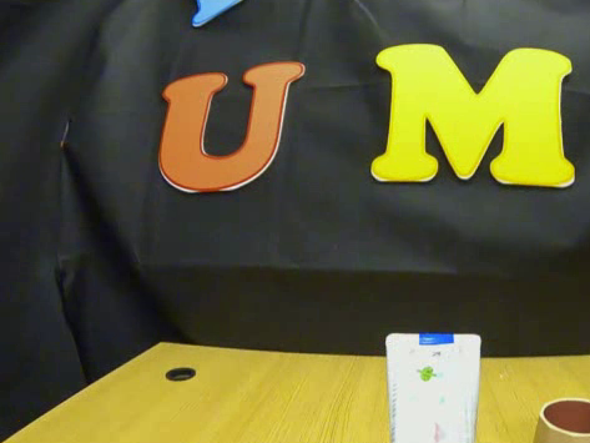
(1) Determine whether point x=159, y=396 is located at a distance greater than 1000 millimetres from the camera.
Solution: Nope
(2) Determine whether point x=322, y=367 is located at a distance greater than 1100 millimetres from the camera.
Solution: Nope
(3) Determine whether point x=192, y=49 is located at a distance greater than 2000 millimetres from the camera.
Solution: Nope
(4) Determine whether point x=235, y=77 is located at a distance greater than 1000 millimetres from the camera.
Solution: Nope
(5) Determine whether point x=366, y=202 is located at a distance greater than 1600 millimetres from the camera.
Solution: Nope
